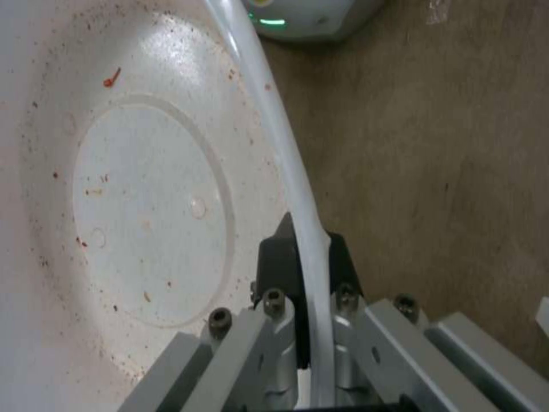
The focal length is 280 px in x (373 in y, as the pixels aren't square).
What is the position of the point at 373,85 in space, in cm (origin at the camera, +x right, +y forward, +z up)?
(26.4, 73.2, 23.6)

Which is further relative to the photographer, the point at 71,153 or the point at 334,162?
the point at 334,162

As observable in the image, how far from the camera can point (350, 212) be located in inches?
30.74

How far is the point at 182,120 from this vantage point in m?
0.160

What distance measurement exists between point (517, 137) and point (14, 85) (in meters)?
0.858

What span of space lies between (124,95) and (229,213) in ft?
0.268

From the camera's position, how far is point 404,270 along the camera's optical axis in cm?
73.2

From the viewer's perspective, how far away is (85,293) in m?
0.187

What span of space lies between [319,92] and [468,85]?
359 millimetres

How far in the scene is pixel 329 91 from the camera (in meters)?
0.777

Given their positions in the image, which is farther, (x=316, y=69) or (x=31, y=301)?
(x=316, y=69)

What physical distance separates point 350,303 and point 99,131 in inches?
6.51

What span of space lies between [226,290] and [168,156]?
0.069 metres

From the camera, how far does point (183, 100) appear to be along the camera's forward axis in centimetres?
15.7

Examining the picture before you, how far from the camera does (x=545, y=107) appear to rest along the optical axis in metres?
0.611

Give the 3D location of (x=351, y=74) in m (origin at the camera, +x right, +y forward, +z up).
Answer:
(0.209, 0.747, 0.263)

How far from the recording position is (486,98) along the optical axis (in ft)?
2.114

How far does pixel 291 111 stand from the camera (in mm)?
821

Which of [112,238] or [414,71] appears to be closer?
[112,238]

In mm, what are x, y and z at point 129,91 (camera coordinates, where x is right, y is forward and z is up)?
(-85, 163, 50)

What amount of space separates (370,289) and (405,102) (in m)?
0.384
